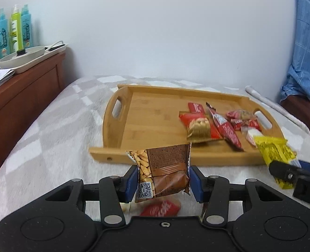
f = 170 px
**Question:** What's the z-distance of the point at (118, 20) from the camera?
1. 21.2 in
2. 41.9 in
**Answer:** 1

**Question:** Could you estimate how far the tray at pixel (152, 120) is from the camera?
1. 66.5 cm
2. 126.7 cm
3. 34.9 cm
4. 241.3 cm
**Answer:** 3

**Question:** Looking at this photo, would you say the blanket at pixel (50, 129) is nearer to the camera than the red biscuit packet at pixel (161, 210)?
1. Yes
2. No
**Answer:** 2

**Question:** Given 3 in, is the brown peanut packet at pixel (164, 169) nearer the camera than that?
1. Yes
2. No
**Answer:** 2

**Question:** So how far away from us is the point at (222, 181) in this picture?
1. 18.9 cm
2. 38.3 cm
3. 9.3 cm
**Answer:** 3

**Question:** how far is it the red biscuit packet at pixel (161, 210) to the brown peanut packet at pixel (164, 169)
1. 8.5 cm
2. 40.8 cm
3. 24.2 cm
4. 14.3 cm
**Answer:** 1

